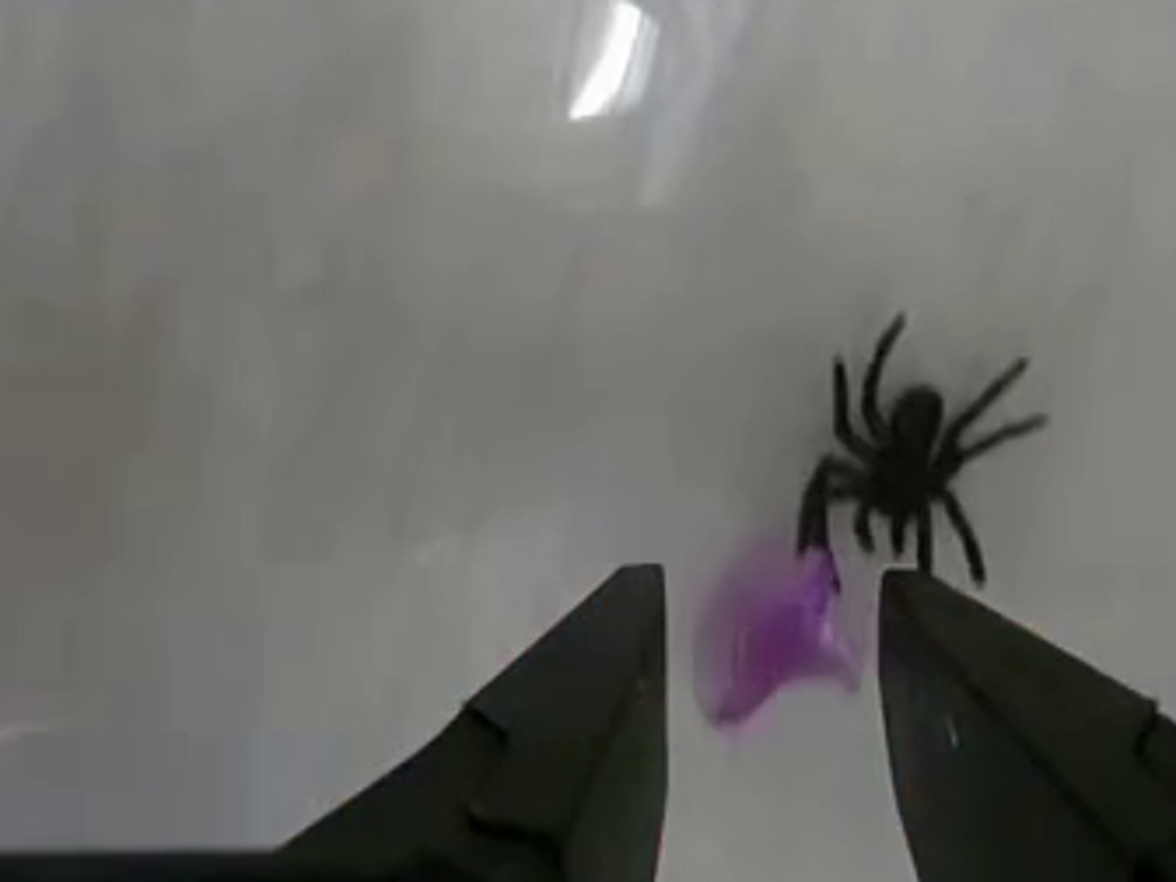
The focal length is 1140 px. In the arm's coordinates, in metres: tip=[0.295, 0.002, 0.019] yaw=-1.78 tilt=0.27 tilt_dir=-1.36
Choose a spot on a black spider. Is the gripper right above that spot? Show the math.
Black spider: pixel (911, 456)
Spot straight below the gripper: (705, 530)
Error right in the picture ≈ 0.026 m
Error up in the picture ≈ 0.008 m
Picture right, in the arm's axes = (cos(yaw), sin(yaw)) = (cos(-1.78), sin(-1.78)) = (-0.208, -0.978)
Picture up, in the arm's axes = (-sin(yaw), cos(yaw)) = (0.978, -0.208)
Move = error right * picture right + error up * picture up = 0.026 * (-0.208, -0.978) + 0.008 * (0.978, -0.208) = (0.002, -0.027) m
New position = tip + move = (0.295, 0.002) + (0.002, -0.027) = (0.297, -0.025) m
Length of the move = sqrt(0.002^2 + (-0.027)^2) = 0.027 m
Lined up (within 0.02 m)? 0.027 >= 0.02, so no
